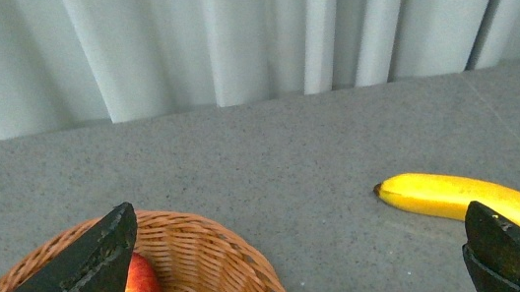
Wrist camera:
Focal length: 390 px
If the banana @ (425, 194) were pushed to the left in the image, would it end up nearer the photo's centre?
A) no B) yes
B)
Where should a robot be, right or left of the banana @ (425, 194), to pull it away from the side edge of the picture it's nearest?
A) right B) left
B)
